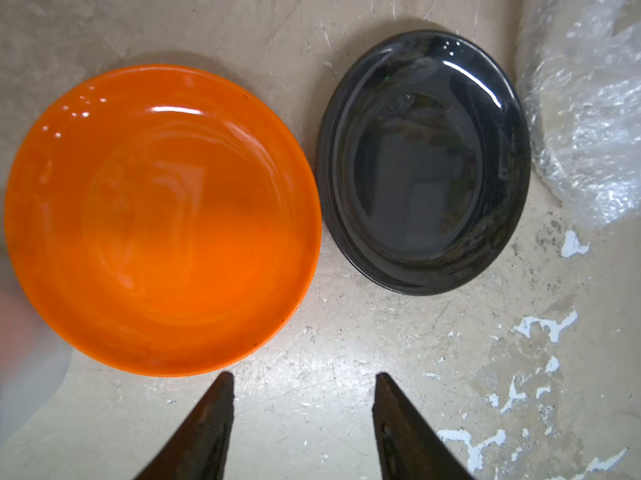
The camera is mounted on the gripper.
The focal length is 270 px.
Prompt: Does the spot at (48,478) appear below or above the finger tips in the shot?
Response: Below.

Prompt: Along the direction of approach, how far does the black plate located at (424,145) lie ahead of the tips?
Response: Around 12.3 cm.

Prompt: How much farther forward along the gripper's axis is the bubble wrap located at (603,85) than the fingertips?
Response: Around 12.5 cm.

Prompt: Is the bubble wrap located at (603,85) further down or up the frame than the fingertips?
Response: Up.

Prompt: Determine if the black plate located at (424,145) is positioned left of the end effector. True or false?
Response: False.

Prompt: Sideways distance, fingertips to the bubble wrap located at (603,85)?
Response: 18.5 cm right.

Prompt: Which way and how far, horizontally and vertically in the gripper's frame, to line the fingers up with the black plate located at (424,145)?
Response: 8.0 cm right, 5.8 cm up.

